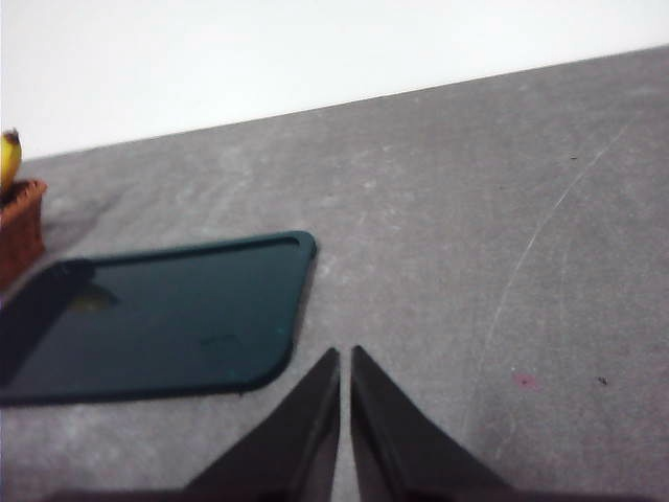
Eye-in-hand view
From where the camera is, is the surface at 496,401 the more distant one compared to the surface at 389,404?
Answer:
Yes
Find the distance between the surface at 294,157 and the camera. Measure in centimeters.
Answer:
57.1
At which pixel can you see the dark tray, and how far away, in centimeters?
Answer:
157,314, 35.9 centimetres
